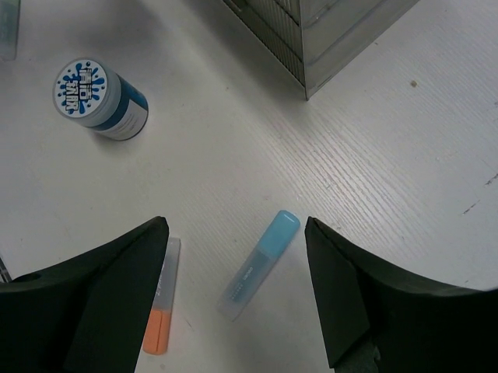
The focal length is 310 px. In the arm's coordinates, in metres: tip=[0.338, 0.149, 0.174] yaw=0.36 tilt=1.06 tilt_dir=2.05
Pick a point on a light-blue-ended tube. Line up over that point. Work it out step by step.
Light-blue-ended tube: at (278, 235)
Going straight down, the gripper lands at: (272, 233)
Offset right in the image ≈ 0.006 m
Offset up in the image ≈ -0.002 m
Image right, in the arm's axes = (cos(yaw), sin(yaw)) = (cos(0.36), sin(0.36)) = (0.936, 0.352)
Image up, in the arm's axes = (-sin(yaw), cos(yaw)) = (-0.352, 0.936)
Move = offset right × image right + offset up × image up = 0.006 × (0.936, 0.352) + (-0.002) × (-0.352, 0.936) = (0.006, 0.000) m
Target = tip + move = (0.338, 0.149) + (0.006, 0.000) = (0.344, 0.149) m
Length of the move = √(0.006² + 0.000²) = 0.006 m
Already lined up (within 0.02 m)? 0.006 < 0.02, so yes
